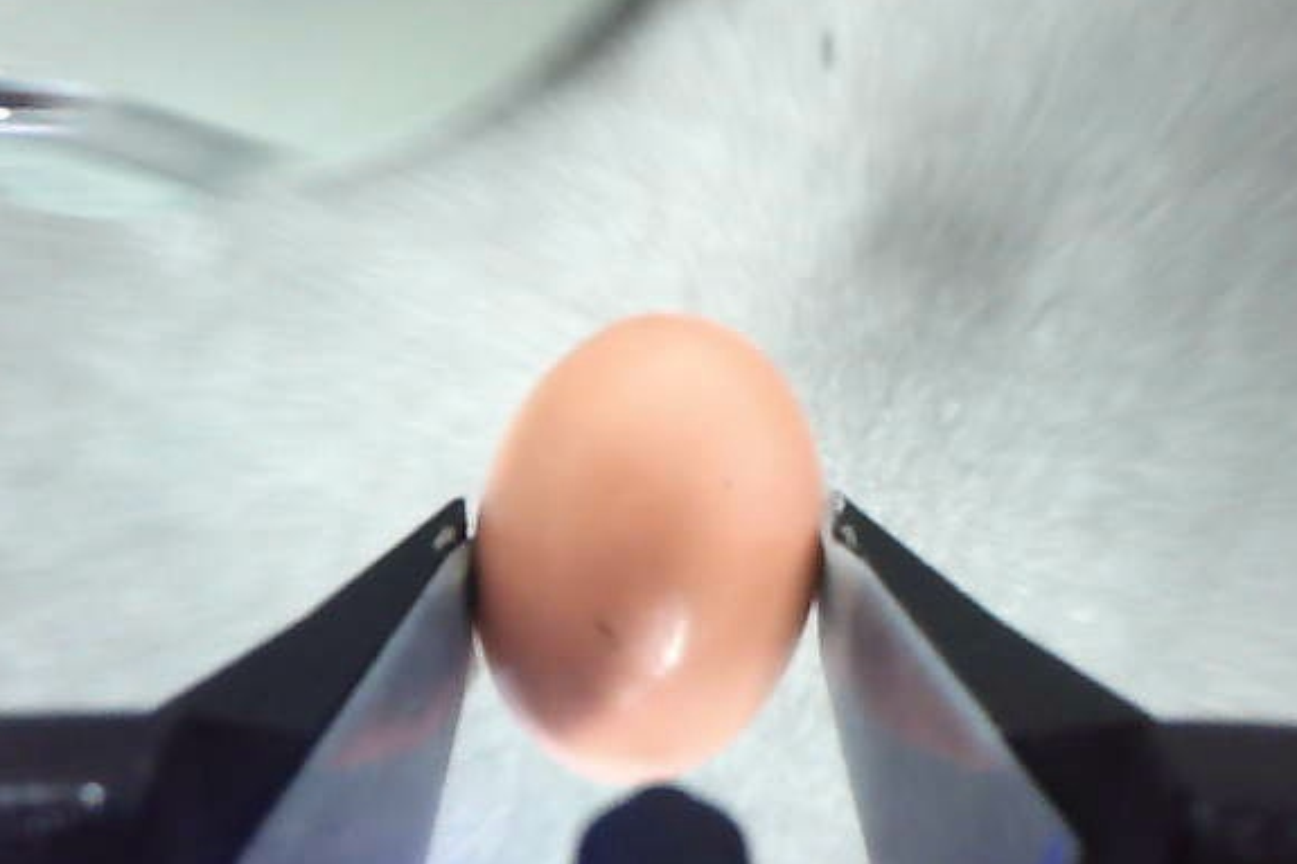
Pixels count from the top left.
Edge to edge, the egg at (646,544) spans 1.6 inches.
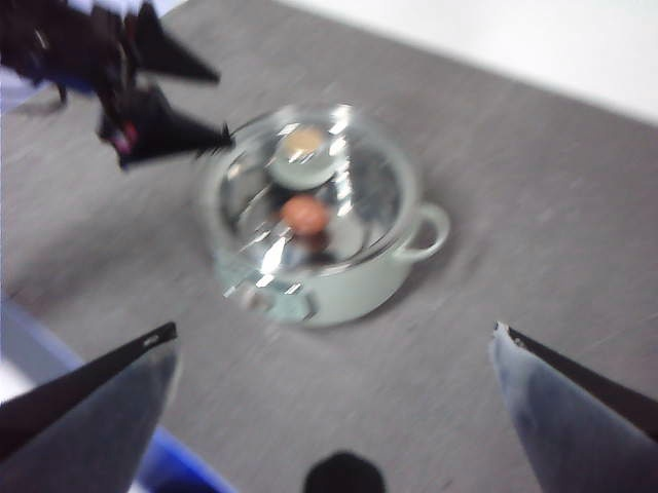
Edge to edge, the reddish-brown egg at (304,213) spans 2.2 inches.
